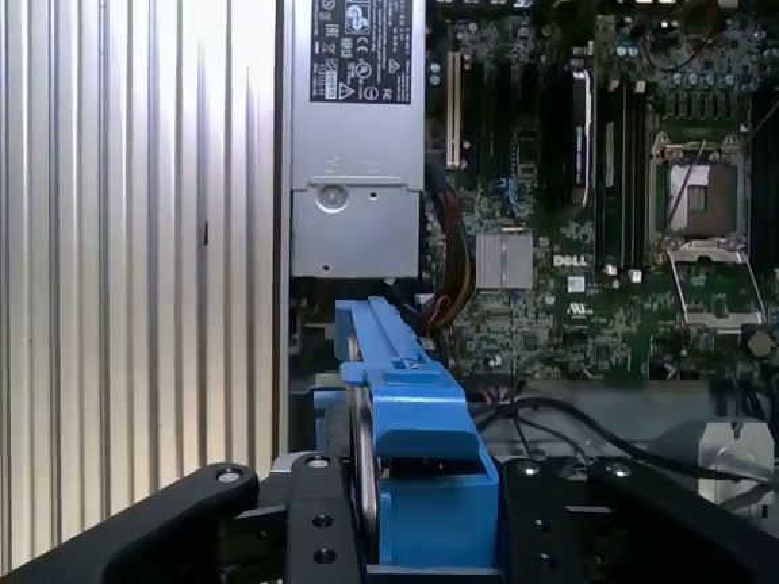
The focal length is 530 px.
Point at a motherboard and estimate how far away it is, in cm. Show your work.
Location: (611, 172)
Opposite edges: (603, 12), (603, 377)
Span in the image = 377 − 12 = 365 px
Physical span ≈ 28.5 cm
Depth = focal length × physical span / span in the image = 530 × 28.5 / 365 = 41.4 cm
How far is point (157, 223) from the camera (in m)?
0.43
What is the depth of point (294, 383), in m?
0.27
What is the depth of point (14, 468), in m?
0.42
